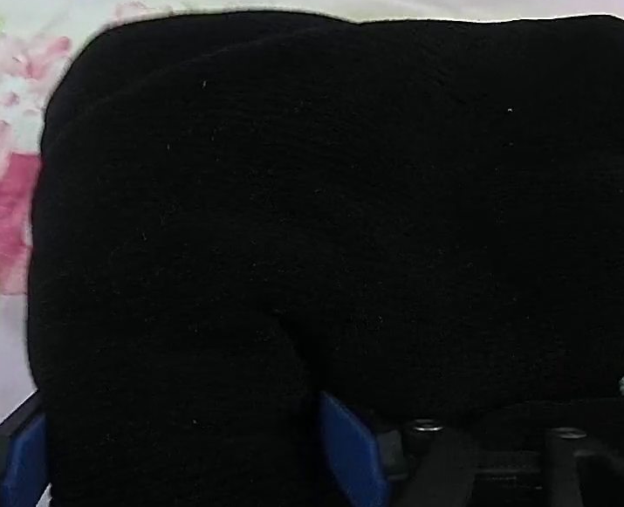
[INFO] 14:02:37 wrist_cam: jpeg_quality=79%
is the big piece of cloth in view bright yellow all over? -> No, it's black.
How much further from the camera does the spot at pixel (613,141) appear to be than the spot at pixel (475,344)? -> around 2.8 centimetres
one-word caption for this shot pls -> Fabric
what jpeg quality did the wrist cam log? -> 79%
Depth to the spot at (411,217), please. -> around 15.7 centimetres
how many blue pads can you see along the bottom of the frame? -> There are two blue pads.
